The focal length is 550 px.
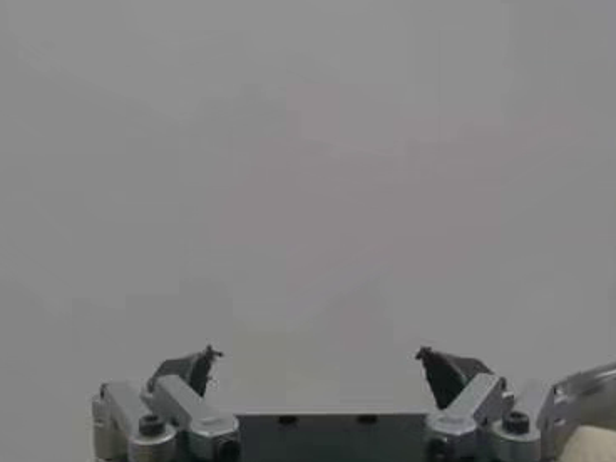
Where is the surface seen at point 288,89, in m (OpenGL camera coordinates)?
(-0.024, 0.175, -0.685)

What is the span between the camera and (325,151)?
2.237 ft

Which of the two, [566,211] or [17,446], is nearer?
[17,446]

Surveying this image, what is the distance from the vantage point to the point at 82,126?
62.9cm

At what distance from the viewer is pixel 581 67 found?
0.78 metres

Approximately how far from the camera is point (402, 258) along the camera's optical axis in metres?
0.68

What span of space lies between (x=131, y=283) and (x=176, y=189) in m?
0.12

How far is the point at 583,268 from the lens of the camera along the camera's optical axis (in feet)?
2.38

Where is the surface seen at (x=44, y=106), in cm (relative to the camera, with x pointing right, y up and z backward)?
(-30.5, 14.4, -62.3)

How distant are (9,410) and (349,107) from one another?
0.52 m

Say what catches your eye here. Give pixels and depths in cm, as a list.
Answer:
- bun [608, 461]: 40.0 cm

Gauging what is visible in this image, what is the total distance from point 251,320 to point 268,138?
0.22 metres

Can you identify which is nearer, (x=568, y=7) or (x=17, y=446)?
(x=17, y=446)

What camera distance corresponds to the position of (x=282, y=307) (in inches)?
25.29

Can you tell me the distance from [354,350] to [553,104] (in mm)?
435

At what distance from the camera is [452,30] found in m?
0.74

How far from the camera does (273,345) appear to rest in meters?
0.63
